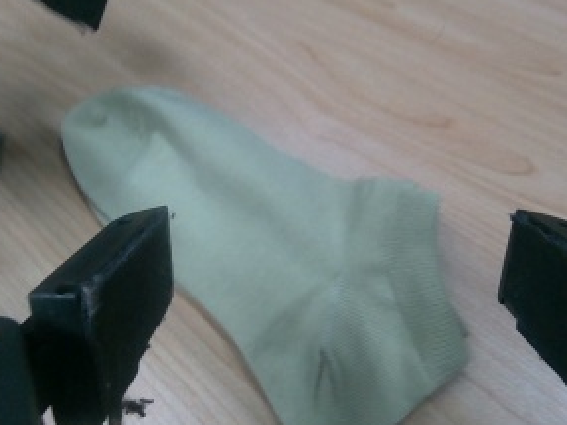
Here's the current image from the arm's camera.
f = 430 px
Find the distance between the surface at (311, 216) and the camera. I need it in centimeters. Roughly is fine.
17 centimeters
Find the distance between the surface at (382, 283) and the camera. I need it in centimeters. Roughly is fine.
15 centimeters
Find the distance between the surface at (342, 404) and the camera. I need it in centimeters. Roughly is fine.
14 centimeters
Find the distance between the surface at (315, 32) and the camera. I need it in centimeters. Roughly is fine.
25 centimeters
